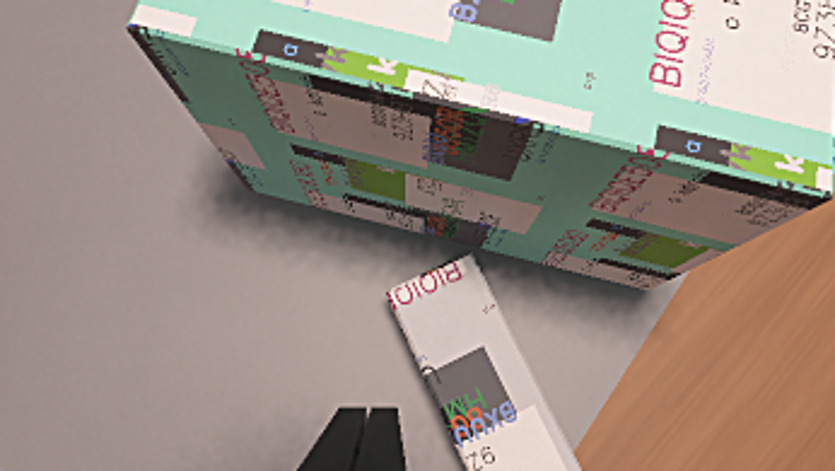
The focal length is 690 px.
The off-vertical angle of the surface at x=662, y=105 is 90°.
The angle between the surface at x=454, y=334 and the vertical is 90°.
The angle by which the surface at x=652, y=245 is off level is 90°.
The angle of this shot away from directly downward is 14°.
